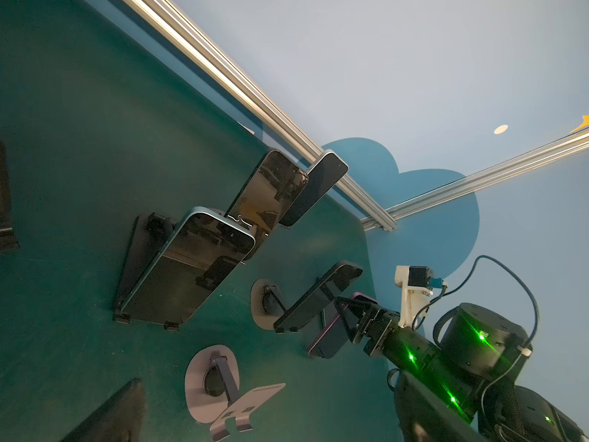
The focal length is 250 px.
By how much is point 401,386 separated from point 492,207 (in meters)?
0.832

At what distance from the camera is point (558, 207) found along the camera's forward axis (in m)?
0.674

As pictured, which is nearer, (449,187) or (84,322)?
(84,322)

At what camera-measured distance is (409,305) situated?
379mm

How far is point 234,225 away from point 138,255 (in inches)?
5.77

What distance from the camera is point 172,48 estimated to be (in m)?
0.398

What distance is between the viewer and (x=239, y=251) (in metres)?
0.230

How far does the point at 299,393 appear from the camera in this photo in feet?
1.348

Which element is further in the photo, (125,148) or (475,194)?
(475,194)

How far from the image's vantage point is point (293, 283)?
1.630 feet

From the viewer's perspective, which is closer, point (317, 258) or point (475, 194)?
point (317, 258)

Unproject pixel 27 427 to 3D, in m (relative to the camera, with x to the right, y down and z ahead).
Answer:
(-0.215, 0.154, 0.162)

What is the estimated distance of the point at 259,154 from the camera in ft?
1.787

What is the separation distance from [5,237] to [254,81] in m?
0.415

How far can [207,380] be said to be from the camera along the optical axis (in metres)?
0.287

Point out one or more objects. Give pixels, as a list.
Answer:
- black stand (138,263)

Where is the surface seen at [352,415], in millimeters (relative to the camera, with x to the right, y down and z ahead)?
(121, 387, 510)

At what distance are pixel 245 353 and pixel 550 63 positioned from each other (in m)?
0.712
